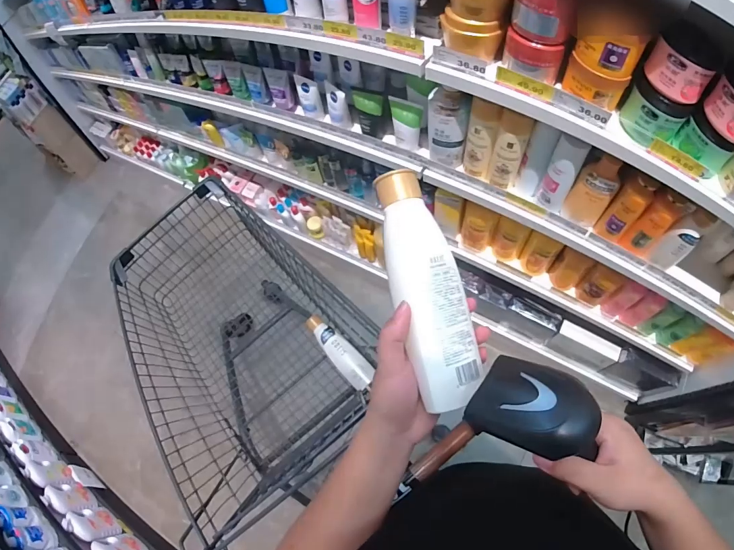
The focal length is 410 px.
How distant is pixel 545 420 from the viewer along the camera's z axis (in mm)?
273

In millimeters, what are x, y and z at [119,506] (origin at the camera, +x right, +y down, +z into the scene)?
(-1080, 909, 1293)

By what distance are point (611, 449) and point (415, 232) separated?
25.4 cm

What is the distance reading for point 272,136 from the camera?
3.905 feet

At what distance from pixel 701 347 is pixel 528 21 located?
95.7 centimetres

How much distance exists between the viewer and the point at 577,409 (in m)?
0.27

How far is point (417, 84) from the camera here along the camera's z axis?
0.74m

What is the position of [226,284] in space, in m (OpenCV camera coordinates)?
(-0.407, 0.020, 1.151)

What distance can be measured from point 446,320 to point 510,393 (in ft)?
0.31

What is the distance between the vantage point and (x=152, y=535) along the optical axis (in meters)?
1.26

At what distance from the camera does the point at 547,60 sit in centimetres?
49.6

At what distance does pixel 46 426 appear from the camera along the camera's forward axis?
56.52 inches

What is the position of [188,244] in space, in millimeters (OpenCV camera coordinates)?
(-490, -90, 1057)

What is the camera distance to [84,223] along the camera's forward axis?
74.07 inches

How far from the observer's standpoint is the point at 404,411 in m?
0.36

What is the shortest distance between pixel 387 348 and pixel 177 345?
2.804 ft

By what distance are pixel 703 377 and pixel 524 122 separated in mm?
880

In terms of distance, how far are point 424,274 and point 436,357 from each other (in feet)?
0.24
